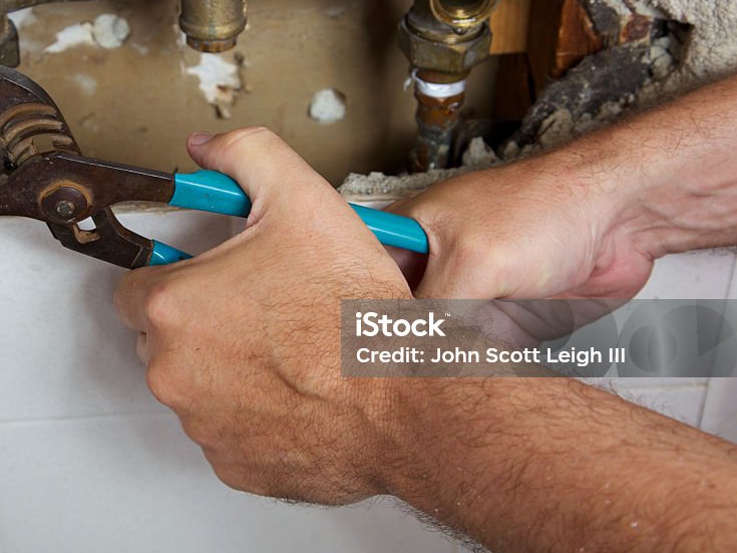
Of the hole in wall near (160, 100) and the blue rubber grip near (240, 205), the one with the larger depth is the hole in wall.
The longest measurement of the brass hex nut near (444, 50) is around 37 mm.
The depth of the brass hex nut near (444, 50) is 590 mm.
